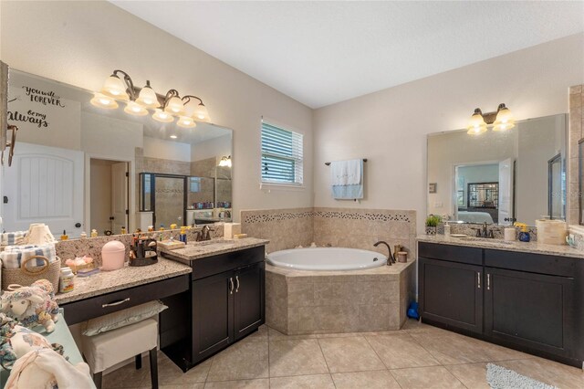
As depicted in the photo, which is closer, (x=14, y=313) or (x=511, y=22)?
(x=14, y=313)

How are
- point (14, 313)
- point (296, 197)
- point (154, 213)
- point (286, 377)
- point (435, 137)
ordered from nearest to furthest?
point (14, 313)
point (286, 377)
point (154, 213)
point (435, 137)
point (296, 197)

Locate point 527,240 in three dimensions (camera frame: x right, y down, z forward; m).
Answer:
(2.24, 0.44, 2.35)

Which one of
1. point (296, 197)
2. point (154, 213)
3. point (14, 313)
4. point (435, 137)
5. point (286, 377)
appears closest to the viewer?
point (14, 313)

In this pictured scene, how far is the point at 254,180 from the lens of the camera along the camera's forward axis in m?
3.06

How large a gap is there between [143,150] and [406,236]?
2.98 meters

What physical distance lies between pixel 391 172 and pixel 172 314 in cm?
289

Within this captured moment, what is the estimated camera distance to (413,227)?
3041 mm

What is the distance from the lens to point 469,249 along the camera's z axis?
92.2 inches

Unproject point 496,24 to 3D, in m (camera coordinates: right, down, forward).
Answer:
(1.74, -1.44, 2.10)

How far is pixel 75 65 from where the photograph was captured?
1.77 metres

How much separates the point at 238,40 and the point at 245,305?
245 cm

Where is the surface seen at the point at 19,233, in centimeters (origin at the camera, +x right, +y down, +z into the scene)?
(-164, 23, 149)

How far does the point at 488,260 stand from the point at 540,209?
78cm

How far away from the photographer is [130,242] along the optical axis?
1.97m

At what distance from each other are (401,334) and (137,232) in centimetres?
258

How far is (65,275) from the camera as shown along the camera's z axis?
131 cm

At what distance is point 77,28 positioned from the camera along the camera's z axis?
176 cm

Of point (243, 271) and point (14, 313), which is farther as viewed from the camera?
point (243, 271)

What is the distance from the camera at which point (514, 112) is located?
252 centimetres

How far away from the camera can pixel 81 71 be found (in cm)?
179

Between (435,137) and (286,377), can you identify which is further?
(435,137)

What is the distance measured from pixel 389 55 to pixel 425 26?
0.45 meters
